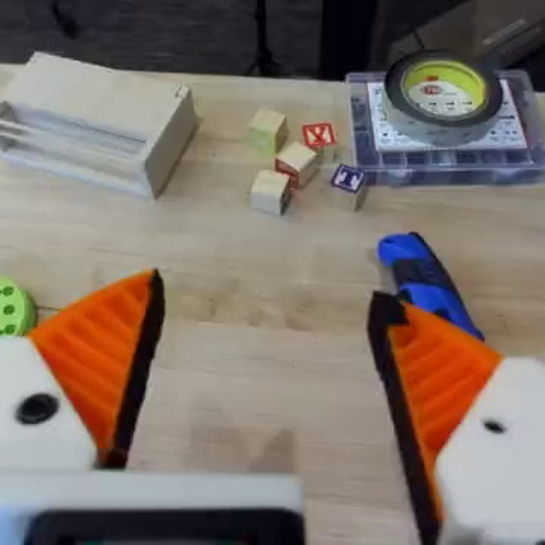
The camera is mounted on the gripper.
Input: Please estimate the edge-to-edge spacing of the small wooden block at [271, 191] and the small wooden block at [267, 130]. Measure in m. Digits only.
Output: 0.047
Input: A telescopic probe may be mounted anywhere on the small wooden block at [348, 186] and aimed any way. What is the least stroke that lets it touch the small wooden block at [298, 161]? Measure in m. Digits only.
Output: 0.023
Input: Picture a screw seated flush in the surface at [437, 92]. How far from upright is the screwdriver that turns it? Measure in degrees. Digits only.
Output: 6
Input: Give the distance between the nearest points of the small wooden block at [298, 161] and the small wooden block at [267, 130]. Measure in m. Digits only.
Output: 0.022
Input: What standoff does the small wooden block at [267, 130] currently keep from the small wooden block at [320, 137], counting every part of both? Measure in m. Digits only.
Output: 0.019
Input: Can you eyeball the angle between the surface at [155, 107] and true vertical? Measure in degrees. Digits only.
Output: 90
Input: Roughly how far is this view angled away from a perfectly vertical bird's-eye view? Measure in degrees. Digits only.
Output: 30
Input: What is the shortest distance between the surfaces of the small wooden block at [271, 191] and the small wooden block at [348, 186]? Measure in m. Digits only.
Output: 0.038
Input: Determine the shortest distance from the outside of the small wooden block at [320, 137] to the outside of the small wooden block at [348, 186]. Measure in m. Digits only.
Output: 0.029
